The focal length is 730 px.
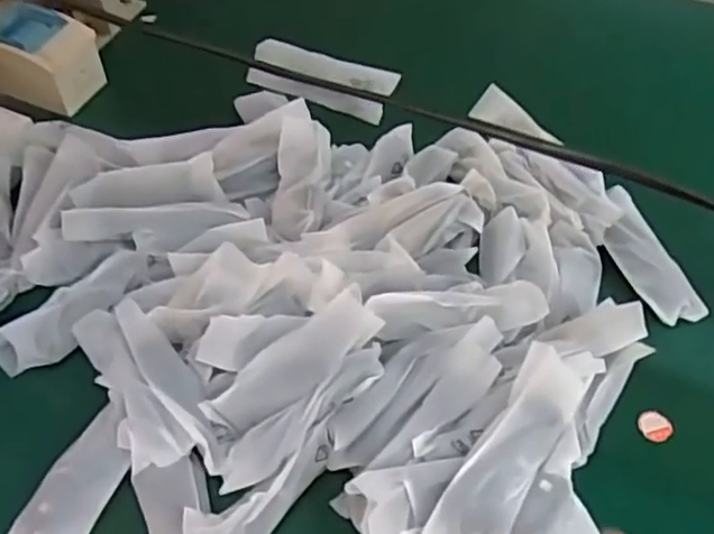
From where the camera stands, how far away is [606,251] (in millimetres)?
639

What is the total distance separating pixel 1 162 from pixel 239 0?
1.072 feet

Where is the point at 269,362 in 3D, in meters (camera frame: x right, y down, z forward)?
(-0.062, 0.069, 0.525)

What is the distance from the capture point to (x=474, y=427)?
0.500 metres

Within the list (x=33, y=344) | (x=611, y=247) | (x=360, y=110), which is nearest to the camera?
(x=33, y=344)

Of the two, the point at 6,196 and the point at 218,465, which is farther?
the point at 6,196

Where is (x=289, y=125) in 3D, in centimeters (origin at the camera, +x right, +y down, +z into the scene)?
(-6.3, -13.2, 68.0)

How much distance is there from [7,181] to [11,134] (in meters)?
0.053

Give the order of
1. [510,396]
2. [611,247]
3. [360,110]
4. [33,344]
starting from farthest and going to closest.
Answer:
[360,110]
[611,247]
[33,344]
[510,396]

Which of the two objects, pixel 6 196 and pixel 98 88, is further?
pixel 98 88

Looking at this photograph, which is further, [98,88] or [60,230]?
[98,88]

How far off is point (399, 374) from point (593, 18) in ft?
2.052

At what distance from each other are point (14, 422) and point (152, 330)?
0.153 m

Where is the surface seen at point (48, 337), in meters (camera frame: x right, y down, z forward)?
(-0.246, 0.056, 0.585)

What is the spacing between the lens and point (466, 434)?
19.60 inches

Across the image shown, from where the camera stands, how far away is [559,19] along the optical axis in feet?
3.074

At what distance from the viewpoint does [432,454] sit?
500mm

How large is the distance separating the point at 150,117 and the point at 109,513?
428 mm

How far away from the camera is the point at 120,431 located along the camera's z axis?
528mm

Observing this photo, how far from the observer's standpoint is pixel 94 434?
21.06 inches

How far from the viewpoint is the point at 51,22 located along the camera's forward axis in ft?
2.469

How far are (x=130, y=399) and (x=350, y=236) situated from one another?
0.689ft

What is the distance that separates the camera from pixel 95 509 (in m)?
0.511
